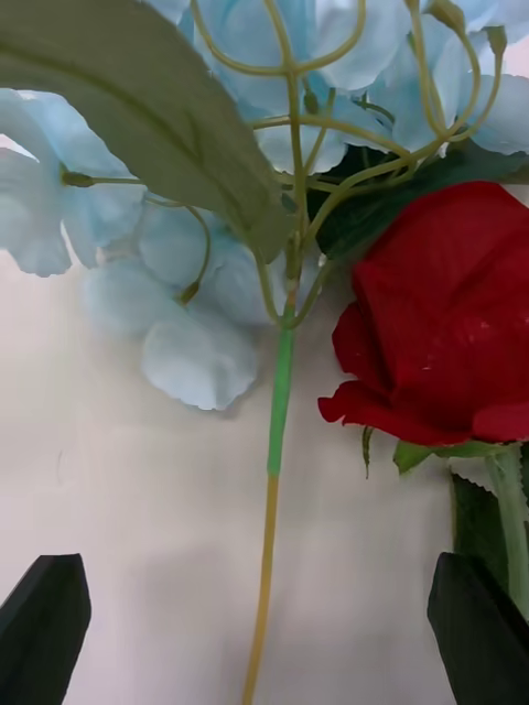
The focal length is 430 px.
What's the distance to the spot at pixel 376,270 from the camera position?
About 11.5 cm
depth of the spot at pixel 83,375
About 14.8 cm
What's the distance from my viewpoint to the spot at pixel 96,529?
About 14.3 cm
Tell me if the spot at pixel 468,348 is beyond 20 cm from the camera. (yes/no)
No
